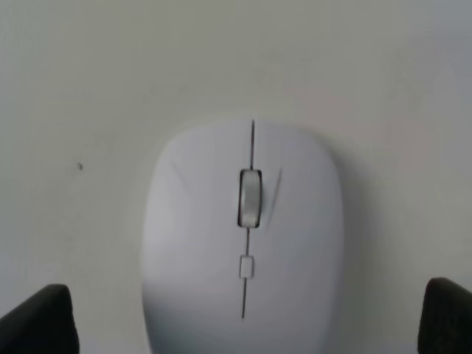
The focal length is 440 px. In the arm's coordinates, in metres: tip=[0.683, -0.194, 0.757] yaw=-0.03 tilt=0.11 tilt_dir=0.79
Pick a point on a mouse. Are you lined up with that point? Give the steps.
Mouse: at (243, 243)
Going straight down, the gripper lands at: (246, 268)
Offset right in the image ≈ 0.000 m
Offset up in the image ≈ 0.007 m
Image right, in the arm's axes = (cos(yaw), sin(yaw)) = (cos(-0.03), sin(-0.03)) = (1.000, -0.030)
Image up, in the arm's axes = (-sin(yaw), cos(yaw)) = (0.030, 1.000)
Move = offset right × image right + offset up × image up = 0.000 × (1.000, -0.030) + 0.007 × (0.030, 1.000) = (0.000, 0.007) m
New position = tip + move = (0.683, -0.194) + (0.000, 0.007) = (0.683, -0.187) m
Length of the move = √(0.000² + 0.007²) = 0.007 m
Lined up (within 0.02 m)? 0.007 < 0.02, so yes
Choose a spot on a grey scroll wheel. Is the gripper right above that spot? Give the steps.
Grey scroll wheel: at (250, 198)
Going straight down, the gripper lands at: (246, 268)
Offset right in the image ≈ 0.002 m
Offset up in the image ≈ 0.020 m
Image right, in the arm's axes = (cos(yaw), sin(yaw)) = (cos(-0.03), sin(-0.03)) = (1.000, -0.030)
Image up, in the arm's axes = (-sin(yaw), cos(yaw)) = (0.030, 1.000)
Move = offset right × image right + offset up × image up = 0.002 × (1.000, -0.030) + 0.020 × (0.030, 1.000) = (0.003, 0.020) m
New position = tip + move = (0.683, -0.194) + (0.003, 0.020) = (0.686, -0.174) m
Length of the move = √(0.003² + 0.020²) = 0.02022 m
Lined up (within 0.02 m)? 0.02022 ≥ 0.02, so no
